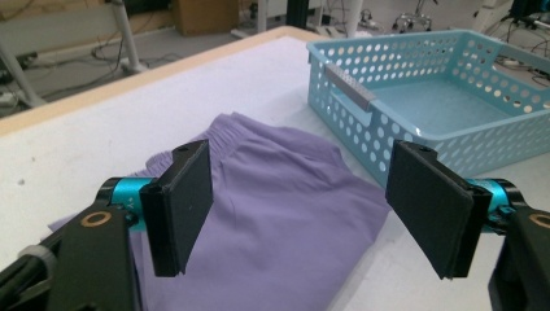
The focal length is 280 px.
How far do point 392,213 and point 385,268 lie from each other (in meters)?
0.058

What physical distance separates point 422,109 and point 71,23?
1733 millimetres

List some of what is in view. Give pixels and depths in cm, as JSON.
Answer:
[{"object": "folded lilac garment", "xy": [286, 214], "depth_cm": 25.1}, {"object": "light blue perforated basket", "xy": [448, 97], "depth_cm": 43.1}]

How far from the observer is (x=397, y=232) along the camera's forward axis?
0.244m

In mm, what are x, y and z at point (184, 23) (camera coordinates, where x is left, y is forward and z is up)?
(710, 2231, 1043)

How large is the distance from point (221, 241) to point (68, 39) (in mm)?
1734

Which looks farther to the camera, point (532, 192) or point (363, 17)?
point (363, 17)

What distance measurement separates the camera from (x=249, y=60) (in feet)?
1.669

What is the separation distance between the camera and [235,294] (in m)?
0.196

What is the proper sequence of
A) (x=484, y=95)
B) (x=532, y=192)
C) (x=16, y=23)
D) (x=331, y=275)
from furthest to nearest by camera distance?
(x=16, y=23) → (x=484, y=95) → (x=532, y=192) → (x=331, y=275)

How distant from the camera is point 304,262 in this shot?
217 millimetres

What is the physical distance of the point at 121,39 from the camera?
7.234 ft

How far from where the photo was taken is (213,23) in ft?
7.697

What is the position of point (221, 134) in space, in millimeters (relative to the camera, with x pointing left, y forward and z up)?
(58, 312, 23)

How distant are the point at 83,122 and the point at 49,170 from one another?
0.273 feet

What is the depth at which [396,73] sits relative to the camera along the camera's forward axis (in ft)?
1.410

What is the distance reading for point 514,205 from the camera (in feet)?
0.241

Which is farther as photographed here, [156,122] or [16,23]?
[16,23]
